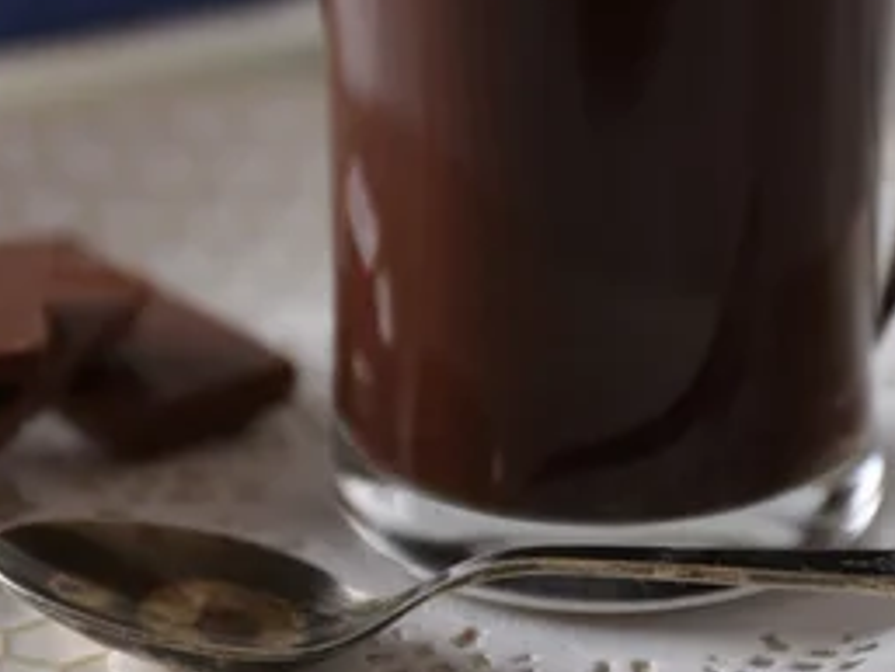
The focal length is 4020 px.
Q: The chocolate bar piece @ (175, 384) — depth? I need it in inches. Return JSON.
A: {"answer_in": 18.5}
